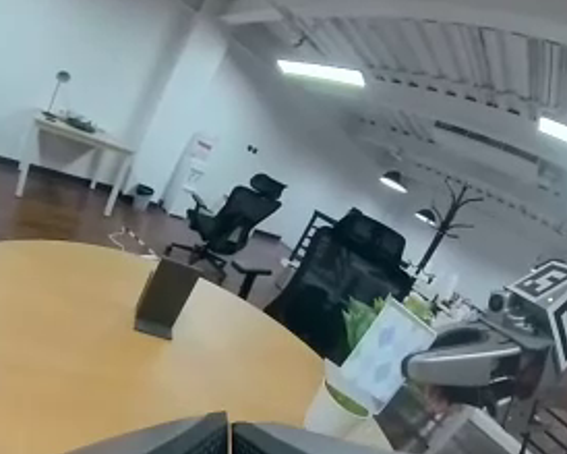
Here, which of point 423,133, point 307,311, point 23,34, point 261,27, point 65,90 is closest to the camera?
point 307,311

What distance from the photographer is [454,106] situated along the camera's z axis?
3682 millimetres

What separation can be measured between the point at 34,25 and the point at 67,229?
2.30 metres

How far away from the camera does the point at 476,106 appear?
3.49 m

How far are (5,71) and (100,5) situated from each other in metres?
1.27

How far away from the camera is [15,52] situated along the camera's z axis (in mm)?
2317

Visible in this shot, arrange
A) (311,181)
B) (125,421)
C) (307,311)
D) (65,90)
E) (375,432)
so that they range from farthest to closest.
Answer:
1. (311,181)
2. (65,90)
3. (307,311)
4. (375,432)
5. (125,421)

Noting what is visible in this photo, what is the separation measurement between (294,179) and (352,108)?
68.51 inches

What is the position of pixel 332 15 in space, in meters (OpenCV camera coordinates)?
(0.493, -1.919, 2.612)

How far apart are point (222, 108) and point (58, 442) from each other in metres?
4.65

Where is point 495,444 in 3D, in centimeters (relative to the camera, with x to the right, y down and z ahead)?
(219.2, 206.2, 245.7)

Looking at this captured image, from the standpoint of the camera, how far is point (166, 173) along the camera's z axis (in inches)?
160.26

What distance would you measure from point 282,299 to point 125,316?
1.00 metres

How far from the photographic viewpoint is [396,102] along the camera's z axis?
4202mm

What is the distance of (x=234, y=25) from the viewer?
392.2 cm

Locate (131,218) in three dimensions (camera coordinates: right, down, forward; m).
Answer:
(-1.694, -0.113, 3.227)

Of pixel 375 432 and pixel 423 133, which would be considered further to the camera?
pixel 423 133

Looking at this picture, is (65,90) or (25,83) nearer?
(25,83)

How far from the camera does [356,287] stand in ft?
4.66

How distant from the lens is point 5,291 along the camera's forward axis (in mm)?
416

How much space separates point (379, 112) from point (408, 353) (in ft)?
18.98

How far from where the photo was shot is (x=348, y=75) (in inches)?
122.85

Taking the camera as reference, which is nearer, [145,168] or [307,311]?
[307,311]
